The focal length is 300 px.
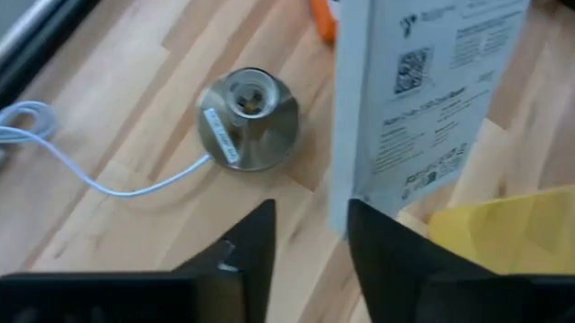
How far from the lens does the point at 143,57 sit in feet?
0.949

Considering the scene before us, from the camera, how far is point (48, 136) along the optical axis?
265 millimetres

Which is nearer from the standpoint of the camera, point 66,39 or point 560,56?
point 66,39

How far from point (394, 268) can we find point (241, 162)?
21.4 centimetres

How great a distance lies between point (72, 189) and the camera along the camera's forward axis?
0.859 ft

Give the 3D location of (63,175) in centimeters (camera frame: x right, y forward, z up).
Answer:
(-19.9, 26.2, -1.2)

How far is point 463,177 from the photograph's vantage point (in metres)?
0.321

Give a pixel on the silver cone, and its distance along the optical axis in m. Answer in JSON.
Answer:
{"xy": [248, 119], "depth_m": 0.218}

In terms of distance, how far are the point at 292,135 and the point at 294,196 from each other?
0.059 meters

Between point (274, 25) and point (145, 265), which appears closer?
point (145, 265)

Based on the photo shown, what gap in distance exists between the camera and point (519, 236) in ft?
1.042

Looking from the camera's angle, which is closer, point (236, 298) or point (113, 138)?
point (236, 298)

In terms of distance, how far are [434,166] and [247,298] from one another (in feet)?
0.398

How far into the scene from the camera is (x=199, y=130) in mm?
273

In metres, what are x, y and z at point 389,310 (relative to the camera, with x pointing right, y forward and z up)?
(0.025, 0.072, -0.037)

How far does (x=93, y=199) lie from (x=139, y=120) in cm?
8.2

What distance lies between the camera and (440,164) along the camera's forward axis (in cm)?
15.1

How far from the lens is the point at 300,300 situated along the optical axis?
0.903 ft
